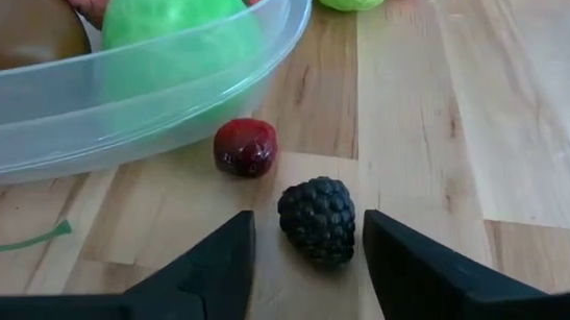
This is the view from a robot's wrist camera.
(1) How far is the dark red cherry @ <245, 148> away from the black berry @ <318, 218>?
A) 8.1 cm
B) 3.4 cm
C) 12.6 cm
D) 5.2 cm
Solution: B) 3.4 cm
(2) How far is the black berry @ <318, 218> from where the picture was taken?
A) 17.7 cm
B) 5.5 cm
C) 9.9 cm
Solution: C) 9.9 cm
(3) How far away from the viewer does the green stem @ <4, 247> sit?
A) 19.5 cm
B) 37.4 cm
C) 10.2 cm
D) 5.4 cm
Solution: C) 10.2 cm
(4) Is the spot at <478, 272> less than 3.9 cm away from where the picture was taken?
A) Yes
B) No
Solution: B) No
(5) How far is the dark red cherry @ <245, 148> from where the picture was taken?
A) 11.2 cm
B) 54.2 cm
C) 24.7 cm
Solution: A) 11.2 cm
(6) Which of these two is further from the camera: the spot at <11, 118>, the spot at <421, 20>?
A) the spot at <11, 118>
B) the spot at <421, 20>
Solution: B) the spot at <421, 20>
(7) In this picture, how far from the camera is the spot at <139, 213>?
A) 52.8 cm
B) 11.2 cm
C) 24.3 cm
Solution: B) 11.2 cm
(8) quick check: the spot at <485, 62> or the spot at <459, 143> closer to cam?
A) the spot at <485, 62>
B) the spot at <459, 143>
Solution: B) the spot at <459, 143>
